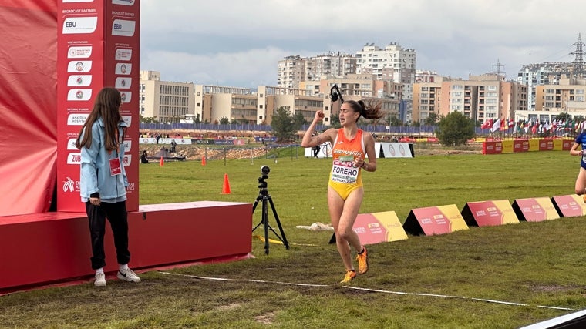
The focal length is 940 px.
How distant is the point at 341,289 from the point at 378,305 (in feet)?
3.80

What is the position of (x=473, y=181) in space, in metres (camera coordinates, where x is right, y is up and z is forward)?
(7.51, -0.71, 39.34)

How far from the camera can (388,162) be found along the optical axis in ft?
193

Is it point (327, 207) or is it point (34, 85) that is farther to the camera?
point (327, 207)

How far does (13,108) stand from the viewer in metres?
11.7

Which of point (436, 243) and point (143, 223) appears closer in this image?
point (143, 223)

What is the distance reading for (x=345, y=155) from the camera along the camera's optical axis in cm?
1162

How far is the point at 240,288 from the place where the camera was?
428 inches

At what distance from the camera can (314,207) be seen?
25.2 metres

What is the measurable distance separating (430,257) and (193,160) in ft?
182

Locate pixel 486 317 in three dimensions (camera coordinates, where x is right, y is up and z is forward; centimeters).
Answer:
(189, -150, 921)

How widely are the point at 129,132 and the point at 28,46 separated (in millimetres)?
1653

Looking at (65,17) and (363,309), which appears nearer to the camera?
(363,309)

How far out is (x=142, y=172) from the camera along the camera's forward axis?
4775cm

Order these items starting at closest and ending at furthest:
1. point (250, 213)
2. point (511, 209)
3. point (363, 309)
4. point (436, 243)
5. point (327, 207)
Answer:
point (363, 309), point (250, 213), point (436, 243), point (511, 209), point (327, 207)

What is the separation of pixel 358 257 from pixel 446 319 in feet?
9.80

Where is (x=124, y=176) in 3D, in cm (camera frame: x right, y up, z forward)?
(-200, -14, 1121)

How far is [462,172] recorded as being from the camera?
47.1 metres

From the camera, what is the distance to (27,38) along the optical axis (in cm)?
1178

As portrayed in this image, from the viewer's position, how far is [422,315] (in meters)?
9.29

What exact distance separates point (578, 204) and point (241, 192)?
40.5 feet

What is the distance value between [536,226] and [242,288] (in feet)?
34.6

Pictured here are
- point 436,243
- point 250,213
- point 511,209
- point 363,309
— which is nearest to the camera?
point 363,309
